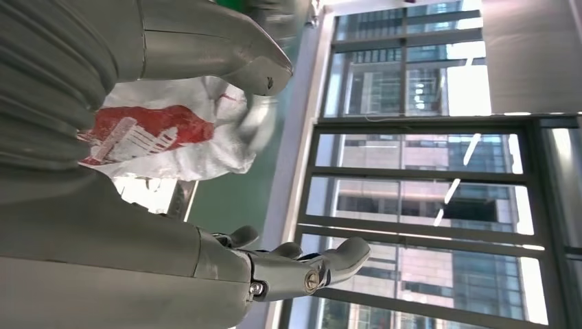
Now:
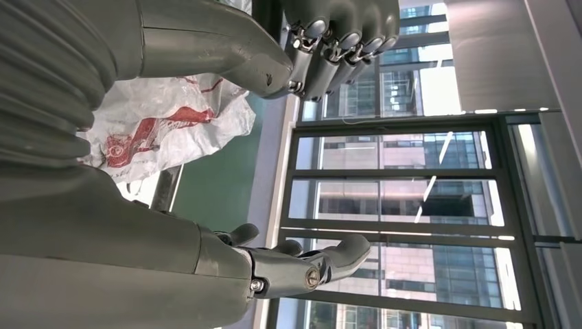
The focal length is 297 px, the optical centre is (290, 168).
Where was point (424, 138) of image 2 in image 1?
[448, 138]
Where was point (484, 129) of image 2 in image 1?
[515, 132]
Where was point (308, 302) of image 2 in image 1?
[322, 300]
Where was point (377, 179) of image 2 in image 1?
[398, 180]
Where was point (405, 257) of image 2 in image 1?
[423, 259]
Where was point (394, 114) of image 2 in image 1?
[418, 113]
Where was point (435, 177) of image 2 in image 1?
[459, 180]
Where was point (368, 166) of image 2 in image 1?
[389, 165]
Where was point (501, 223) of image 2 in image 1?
[529, 232]
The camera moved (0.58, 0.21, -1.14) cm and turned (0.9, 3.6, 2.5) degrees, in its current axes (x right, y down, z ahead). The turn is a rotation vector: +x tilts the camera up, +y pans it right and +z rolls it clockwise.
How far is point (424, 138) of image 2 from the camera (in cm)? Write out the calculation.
Match in image 1: (448, 138)
Lens distortion: small
With the camera's turn undone = (448, 138) rotated by (-0.9, -3.6, -2.5) degrees = (423, 137)
Shift in x = 423 - 424 = -1 px, too small to triangulate
Depth ~ 300.6 cm
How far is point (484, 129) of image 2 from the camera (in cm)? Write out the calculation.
Match in image 1: (515, 132)
Lens distortion: small
With the camera's turn undone = (515, 132) rotated by (-0.9, -3.6, -2.5) degrees = (485, 129)
Shift in x = 485 - 484 = 1 px, too small to triangulate
Depth ~ 282.4 cm
